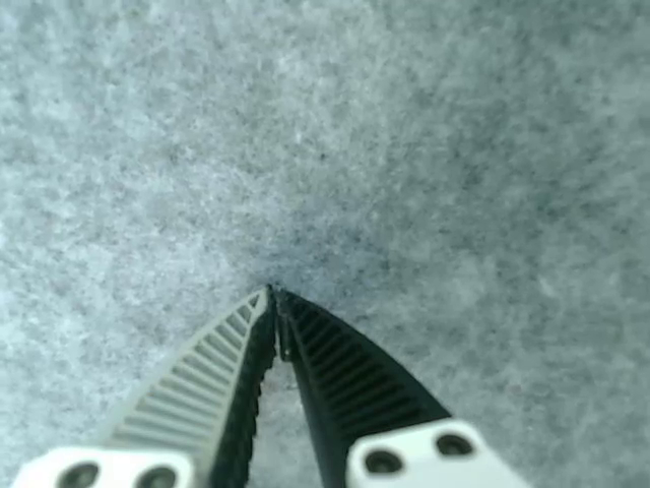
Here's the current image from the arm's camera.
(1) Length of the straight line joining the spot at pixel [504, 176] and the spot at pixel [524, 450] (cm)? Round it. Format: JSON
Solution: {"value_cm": 11}
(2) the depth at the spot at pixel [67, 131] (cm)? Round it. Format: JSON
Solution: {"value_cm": 14}
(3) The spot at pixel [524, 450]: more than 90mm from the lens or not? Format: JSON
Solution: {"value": true}
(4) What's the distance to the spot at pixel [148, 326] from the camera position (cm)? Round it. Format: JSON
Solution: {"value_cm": 16}
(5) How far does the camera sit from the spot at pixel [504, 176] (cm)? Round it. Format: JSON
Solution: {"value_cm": 14}
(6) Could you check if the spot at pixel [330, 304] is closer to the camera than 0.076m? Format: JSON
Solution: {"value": false}
